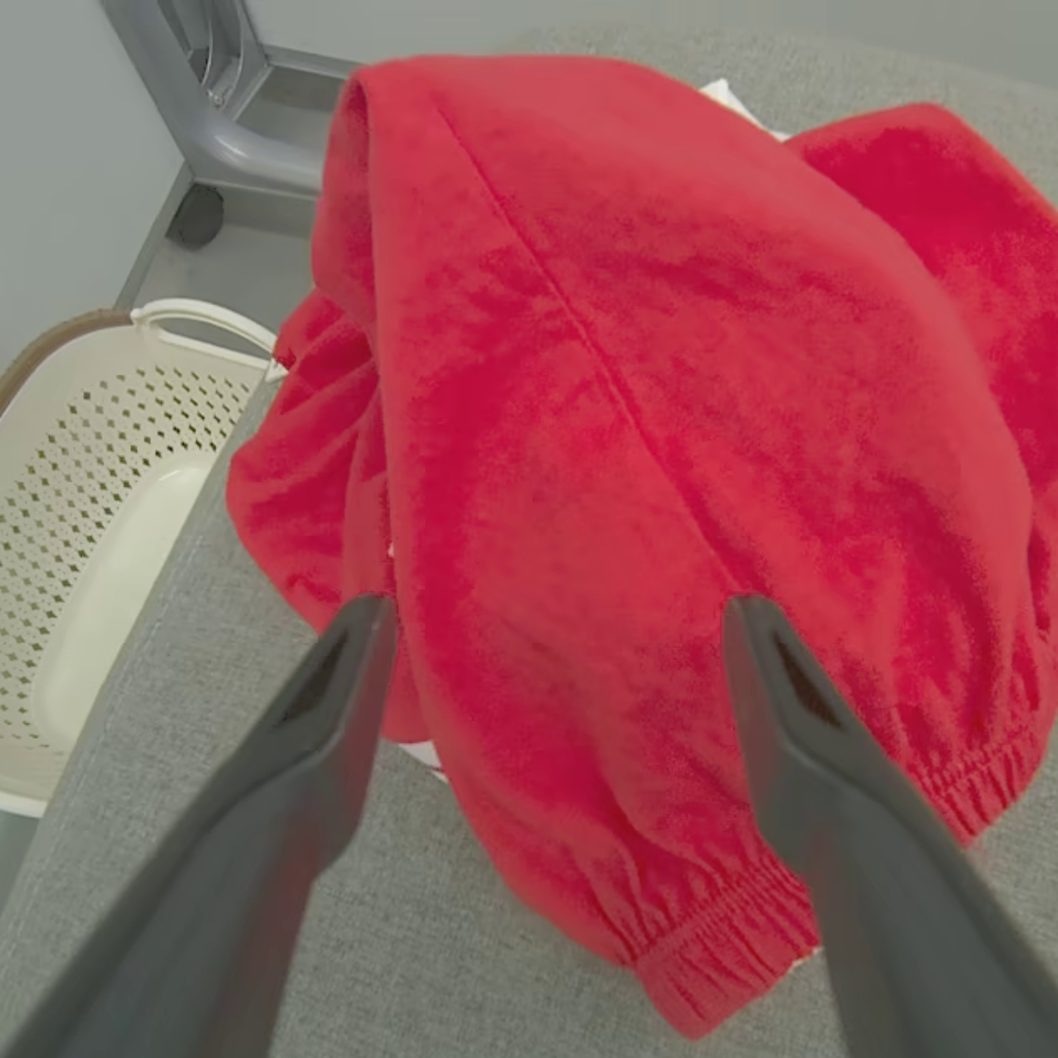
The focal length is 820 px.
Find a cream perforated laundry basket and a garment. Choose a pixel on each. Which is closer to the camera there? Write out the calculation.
Cream perforated laundry basket: at (30, 554), depth ≈ 54.8 cm
Garment: at (700, 362), depth ≈ 14.5 cm
Compare the depths: 14.5 < 54.8
Closer: garment
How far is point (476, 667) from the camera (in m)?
0.160
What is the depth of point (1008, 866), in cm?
20.4
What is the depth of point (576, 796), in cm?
15.7
